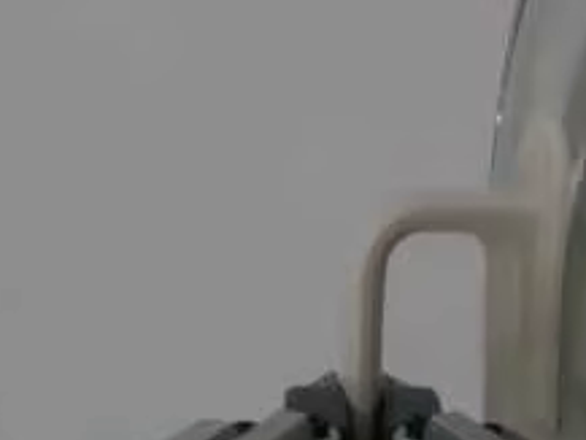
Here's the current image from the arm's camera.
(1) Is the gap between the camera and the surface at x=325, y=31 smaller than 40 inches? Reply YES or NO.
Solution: YES.
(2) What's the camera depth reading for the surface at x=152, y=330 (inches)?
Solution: 19.7
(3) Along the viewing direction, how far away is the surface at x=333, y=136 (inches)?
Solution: 19.9
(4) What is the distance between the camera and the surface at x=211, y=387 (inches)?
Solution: 19.8
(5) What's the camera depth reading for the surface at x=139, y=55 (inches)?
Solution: 19.5
